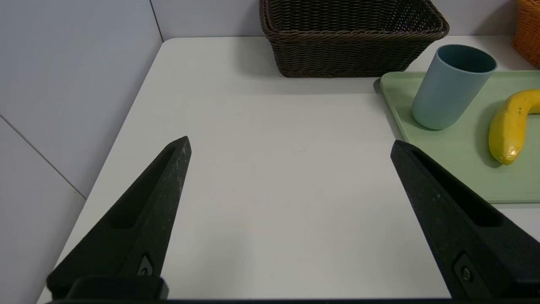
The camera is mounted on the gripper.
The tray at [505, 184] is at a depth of 34.4 centimeters.
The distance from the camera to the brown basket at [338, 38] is 40.6 centimeters.
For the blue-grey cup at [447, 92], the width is 6.9 centimeters.
